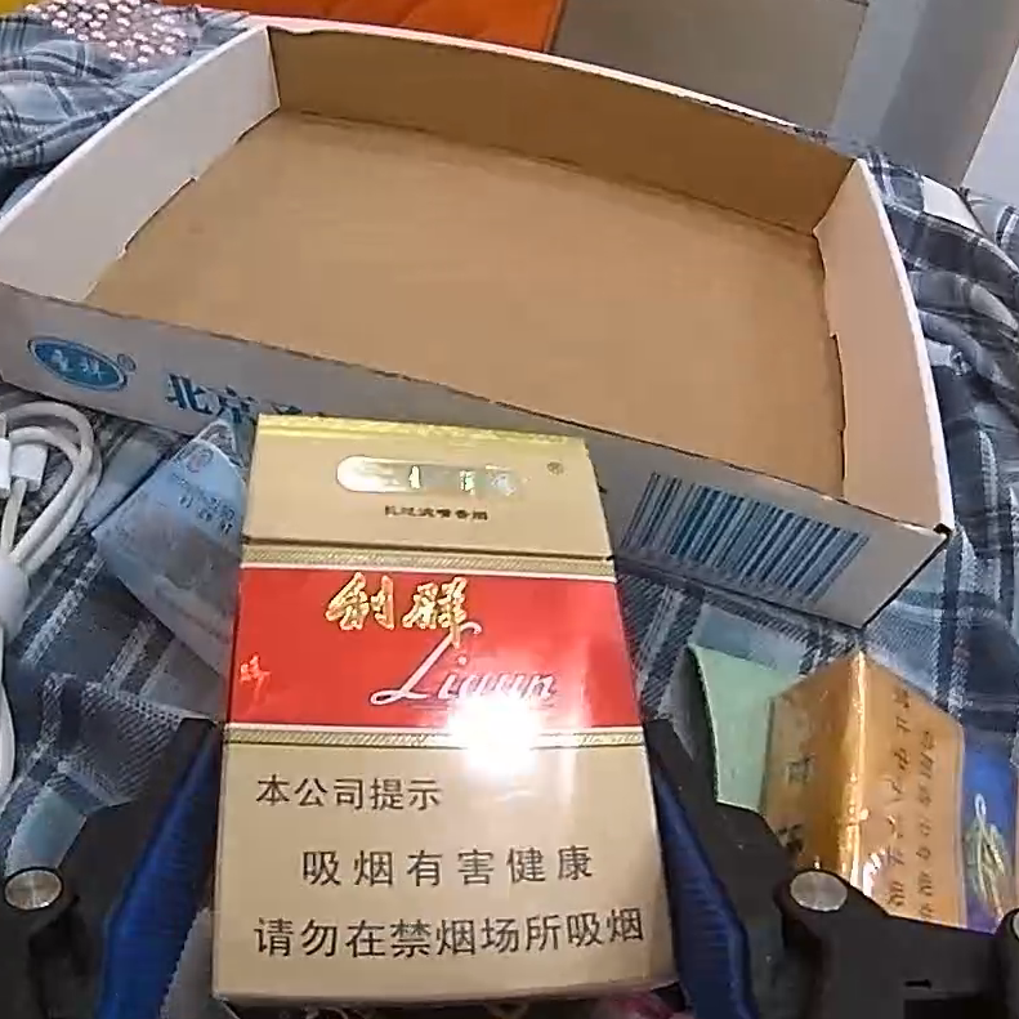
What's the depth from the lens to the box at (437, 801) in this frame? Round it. Close to 9 centimeters.
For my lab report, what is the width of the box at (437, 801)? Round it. Around 5 centimeters across.
